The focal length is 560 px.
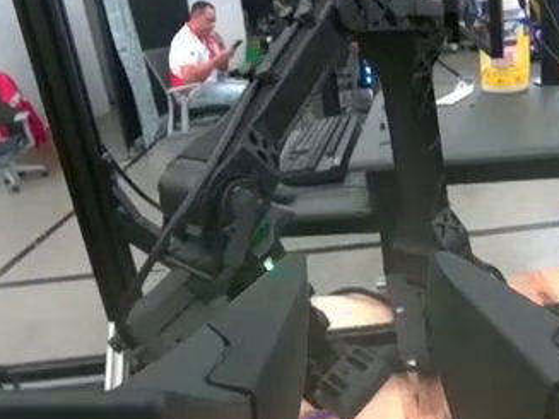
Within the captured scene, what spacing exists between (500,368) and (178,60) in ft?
14.140

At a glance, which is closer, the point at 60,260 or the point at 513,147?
the point at 513,147

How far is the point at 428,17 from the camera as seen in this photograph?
1.575 feet

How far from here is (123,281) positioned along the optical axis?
2.028ft

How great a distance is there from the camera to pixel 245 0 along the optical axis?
499.9 cm

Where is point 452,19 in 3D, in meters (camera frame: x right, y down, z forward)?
(0.168, -0.184, 0.516)

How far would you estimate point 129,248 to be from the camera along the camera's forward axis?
613 millimetres

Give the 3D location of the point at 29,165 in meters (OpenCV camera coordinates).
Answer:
(-2.320, -0.422, 5.304)

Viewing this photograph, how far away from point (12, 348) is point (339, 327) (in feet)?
7.295

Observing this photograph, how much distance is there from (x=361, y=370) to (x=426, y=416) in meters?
0.169

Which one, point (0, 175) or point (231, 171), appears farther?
point (0, 175)

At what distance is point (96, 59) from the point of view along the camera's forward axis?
17.228ft

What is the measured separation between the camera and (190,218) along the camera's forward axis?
1.271 ft

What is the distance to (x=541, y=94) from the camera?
1121mm

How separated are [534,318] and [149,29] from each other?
5387mm

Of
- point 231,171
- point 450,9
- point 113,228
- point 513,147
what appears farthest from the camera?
point 513,147

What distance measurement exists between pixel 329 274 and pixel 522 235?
976 mm

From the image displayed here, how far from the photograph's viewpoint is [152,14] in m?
5.070

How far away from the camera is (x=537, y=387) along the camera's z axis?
6.4 centimetres

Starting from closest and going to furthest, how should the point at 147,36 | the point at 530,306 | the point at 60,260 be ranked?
the point at 530,306, the point at 60,260, the point at 147,36

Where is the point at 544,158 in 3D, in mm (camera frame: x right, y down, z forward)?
(411, -79, 823)

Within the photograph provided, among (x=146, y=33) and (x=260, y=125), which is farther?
(x=146, y=33)

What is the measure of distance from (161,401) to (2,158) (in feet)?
18.662
